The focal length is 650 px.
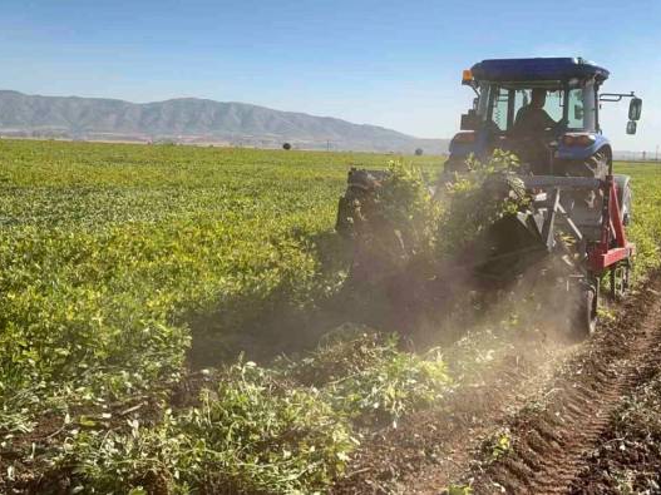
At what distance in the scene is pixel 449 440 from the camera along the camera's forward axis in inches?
177

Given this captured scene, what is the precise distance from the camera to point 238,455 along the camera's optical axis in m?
3.84

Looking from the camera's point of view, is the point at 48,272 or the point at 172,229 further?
the point at 172,229

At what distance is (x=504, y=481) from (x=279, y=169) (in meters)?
39.5

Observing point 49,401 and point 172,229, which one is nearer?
point 49,401

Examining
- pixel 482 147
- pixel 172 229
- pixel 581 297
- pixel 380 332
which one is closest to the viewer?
pixel 380 332

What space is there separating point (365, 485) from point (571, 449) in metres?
1.69

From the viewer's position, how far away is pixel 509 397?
5.44m

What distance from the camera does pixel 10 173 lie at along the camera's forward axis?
26.3m

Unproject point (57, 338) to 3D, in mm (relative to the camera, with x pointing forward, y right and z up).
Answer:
(5459, -2211, -743)

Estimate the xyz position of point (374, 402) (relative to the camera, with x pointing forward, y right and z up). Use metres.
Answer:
(4.76, 0.32, -1.13)

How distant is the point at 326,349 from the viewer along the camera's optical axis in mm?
5815

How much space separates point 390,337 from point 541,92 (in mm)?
5037

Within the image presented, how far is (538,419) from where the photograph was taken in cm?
495

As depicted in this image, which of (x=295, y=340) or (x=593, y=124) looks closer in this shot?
(x=295, y=340)

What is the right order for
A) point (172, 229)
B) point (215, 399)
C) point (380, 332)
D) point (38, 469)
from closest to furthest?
point (38, 469)
point (215, 399)
point (380, 332)
point (172, 229)

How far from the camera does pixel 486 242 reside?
654 cm

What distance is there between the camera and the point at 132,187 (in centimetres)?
2481

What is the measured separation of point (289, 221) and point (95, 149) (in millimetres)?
51050

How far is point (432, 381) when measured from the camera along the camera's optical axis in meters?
5.26

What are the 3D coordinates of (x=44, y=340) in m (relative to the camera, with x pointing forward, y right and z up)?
(5.45, -2.30, -0.75)

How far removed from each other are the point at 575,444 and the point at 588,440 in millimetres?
140

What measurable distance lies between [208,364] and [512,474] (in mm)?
2890
